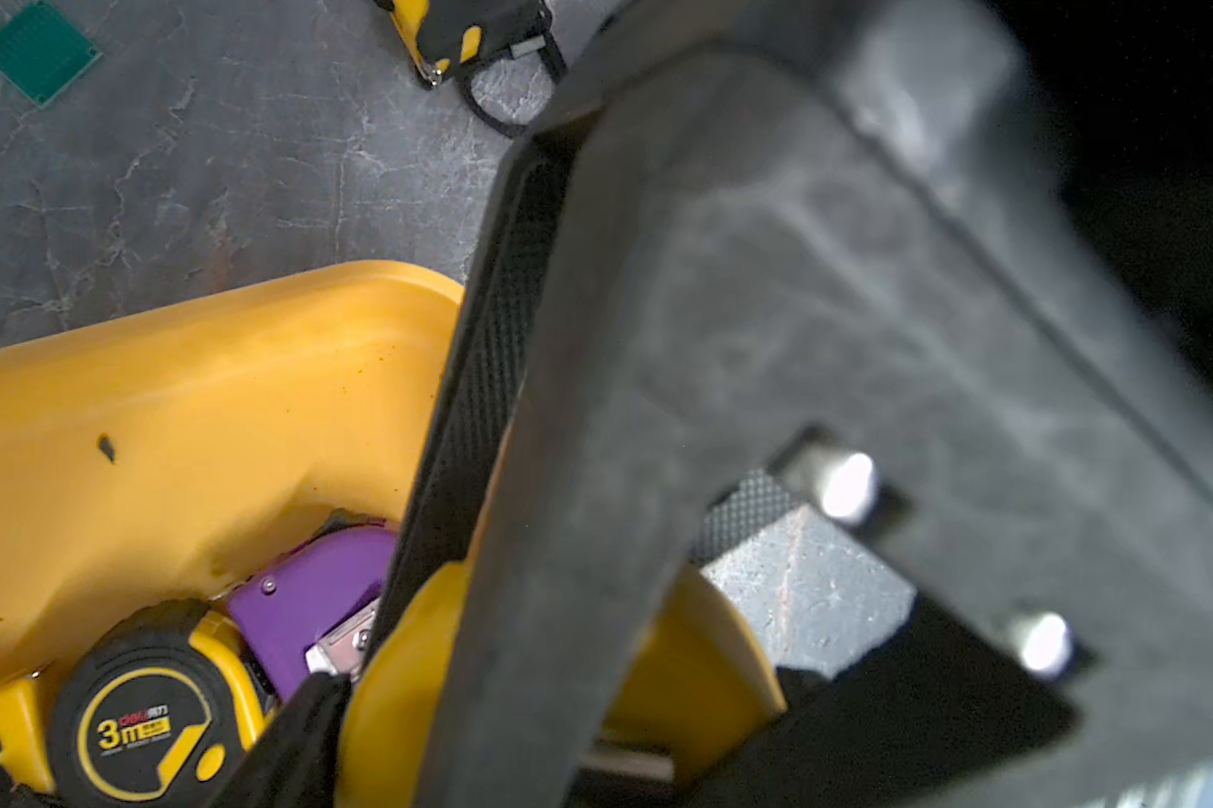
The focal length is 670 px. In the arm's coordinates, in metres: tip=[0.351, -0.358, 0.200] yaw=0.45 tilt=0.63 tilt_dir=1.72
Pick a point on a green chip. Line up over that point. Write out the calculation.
Green chip: at (42, 54)
Where the gripper would land: (452, 536)
Offset right in the image ≈ -0.156 m
Offset up in the image ≈ 0.172 m
Image right, in the arm's axes = (cos(yaw), sin(yaw)) = (cos(0.45), sin(0.45)) = (0.900, 0.435)
Image up, in the arm's axes = (-sin(yaw), cos(yaw)) = (-0.435, 0.900)
Move = offset right · image right + offset up · image up = -0.156 · (0.900, 0.435) + 0.172 · (-0.435, 0.900) = (-0.215, 0.087) m
Goal = tip + move = (0.351, -0.358) + (-0.215, 0.087) = (0.136, -0.271) m
Length of the move = √((-0.215)² + 0.087²) = 0.232 m
Lined up to begin with (within 0.02 m)? 0.232 ≥ 0.02, so no
